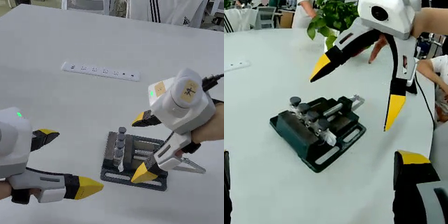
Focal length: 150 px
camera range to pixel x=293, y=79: 15.9 inches
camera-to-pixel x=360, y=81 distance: 19.8 inches
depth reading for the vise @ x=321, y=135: 8.3 inches
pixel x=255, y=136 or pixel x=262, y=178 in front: pixel x=262, y=178
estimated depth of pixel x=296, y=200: 6.4 inches
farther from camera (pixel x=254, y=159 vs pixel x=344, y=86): pixel x=344, y=86
